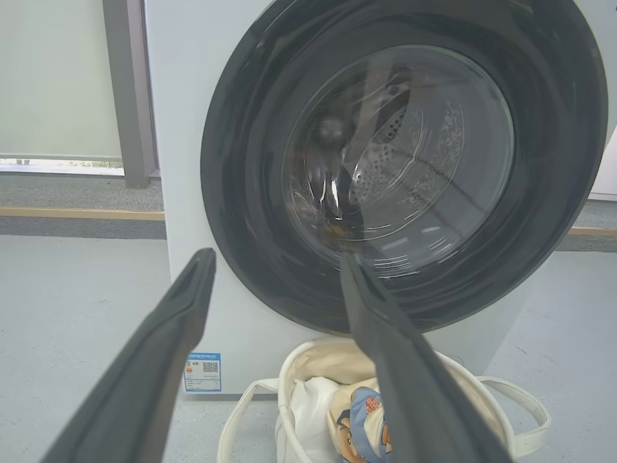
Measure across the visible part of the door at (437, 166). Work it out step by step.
True size ≈ 47.0 cm
Endpoints: (200, 166), (598, 166)
Size in the image = 598 − 200 = 398 px
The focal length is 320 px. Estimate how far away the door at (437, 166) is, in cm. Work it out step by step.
Depth = focal length × true size / size in the image = 320 × 47.0 / 398 = 37.8 cm
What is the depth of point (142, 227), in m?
1.175
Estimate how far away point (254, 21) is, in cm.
31.0
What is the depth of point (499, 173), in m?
0.404
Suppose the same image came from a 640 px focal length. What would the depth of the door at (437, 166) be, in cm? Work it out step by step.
Depth = focal length × true size / size in the image = 640 × 47.0 / 398 = 75.6 cm
